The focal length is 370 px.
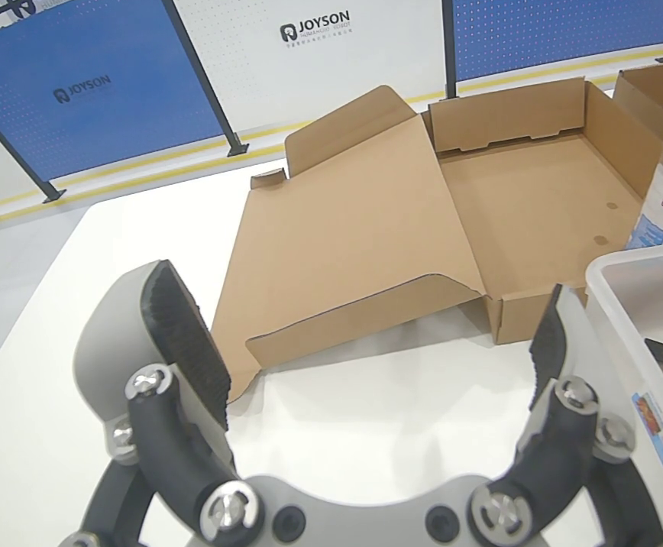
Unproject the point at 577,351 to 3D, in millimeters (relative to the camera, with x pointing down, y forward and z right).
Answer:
(20, 89, 64)

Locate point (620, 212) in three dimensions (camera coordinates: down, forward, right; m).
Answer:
(-0.066, 0.356, 0.307)

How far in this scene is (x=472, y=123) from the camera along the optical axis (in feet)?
1.51

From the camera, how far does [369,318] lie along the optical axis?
0.914ft

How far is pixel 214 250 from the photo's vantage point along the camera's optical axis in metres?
0.49

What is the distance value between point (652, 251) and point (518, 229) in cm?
17.0

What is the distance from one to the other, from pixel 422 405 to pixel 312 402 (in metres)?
0.09

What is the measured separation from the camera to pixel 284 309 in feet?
1.20

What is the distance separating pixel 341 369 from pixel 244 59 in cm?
235.4

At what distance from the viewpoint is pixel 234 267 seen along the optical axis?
44.9 centimetres

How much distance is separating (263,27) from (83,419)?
7.464 ft

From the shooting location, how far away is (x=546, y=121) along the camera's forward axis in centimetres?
44.7

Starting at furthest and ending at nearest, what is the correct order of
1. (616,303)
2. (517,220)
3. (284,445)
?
(517,220)
(284,445)
(616,303)

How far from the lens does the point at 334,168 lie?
0.49m

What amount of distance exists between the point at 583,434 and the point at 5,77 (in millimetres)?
3213

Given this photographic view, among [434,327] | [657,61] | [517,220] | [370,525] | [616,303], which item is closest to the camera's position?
[370,525]

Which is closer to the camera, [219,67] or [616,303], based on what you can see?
[616,303]

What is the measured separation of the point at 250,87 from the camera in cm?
230.8

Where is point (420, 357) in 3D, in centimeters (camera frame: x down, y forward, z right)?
(7.3, 31.6, 7.7)

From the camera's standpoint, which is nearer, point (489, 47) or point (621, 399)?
point (621, 399)

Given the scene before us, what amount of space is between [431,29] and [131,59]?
1767 mm

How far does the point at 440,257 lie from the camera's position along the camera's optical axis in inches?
11.93

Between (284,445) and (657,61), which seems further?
(657,61)
